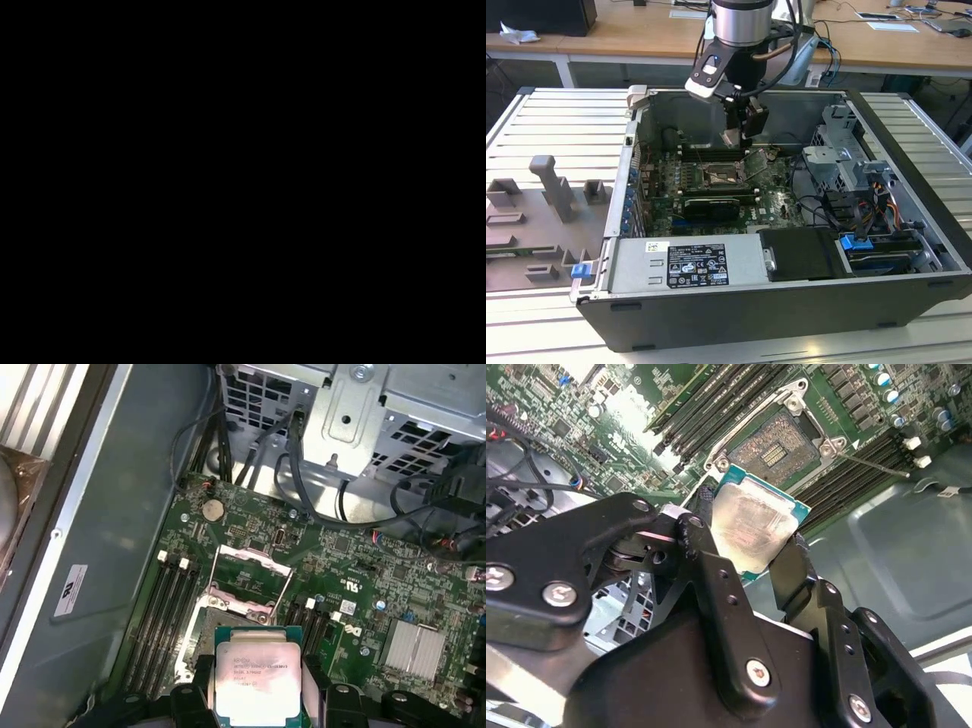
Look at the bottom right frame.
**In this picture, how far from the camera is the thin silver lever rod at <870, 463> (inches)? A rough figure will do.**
10 in.

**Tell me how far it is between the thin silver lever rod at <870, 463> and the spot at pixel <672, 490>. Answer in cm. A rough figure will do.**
Roughly 17 cm in a straight line.

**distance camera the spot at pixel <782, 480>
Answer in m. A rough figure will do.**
Estimated at 0.26 m.

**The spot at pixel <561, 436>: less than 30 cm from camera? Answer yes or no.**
Yes

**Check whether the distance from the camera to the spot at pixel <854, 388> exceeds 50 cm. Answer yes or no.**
No

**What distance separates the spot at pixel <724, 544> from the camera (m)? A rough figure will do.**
It's about 0.15 m away.

